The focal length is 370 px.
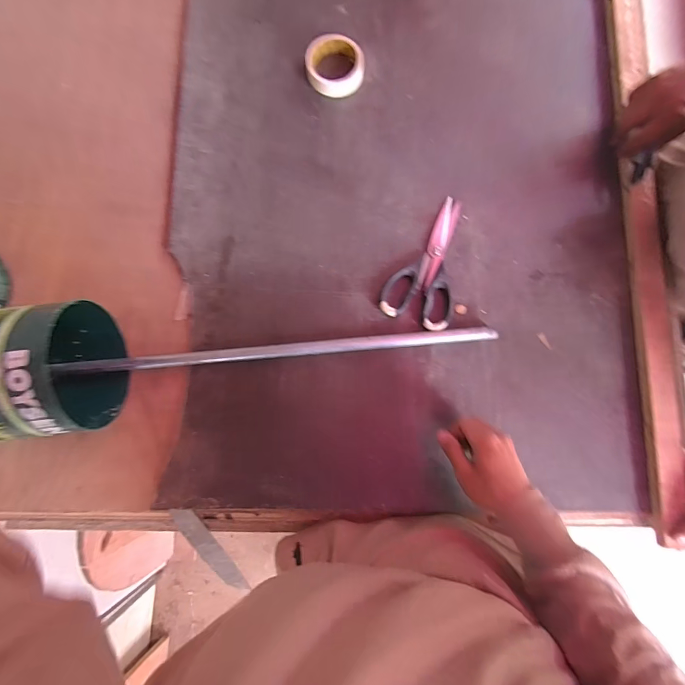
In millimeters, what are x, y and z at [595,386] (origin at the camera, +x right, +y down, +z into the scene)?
(377, 65, 545)

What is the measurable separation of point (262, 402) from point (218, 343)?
112 mm

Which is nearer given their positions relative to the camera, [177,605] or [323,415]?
[323,415]

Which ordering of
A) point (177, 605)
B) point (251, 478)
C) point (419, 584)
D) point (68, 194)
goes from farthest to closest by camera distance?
point (177, 605)
point (68, 194)
point (251, 478)
point (419, 584)

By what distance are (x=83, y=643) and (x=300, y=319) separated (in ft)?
1.358

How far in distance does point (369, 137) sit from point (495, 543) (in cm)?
63.7

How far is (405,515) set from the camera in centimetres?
51.7

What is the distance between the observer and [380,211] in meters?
0.588

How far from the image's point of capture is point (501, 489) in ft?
1.355

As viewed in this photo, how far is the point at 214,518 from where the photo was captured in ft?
1.799

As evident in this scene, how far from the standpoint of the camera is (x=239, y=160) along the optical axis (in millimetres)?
603

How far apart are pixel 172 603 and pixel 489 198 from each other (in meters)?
1.575

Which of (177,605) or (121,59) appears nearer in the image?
(121,59)

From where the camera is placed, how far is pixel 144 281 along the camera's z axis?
22.36 inches

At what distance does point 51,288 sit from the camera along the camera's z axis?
21.88 inches

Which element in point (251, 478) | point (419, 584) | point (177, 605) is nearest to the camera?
point (419, 584)

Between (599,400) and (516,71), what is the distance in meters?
0.563

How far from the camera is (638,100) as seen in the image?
553 mm

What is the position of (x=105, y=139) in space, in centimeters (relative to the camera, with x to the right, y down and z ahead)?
(-38.9, -33.2, 59.9)

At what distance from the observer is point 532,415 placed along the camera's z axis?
21.61 inches

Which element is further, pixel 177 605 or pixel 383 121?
pixel 177 605

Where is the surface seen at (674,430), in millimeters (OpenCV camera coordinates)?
(469, 124, 517)

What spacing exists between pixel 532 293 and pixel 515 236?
0.096 meters
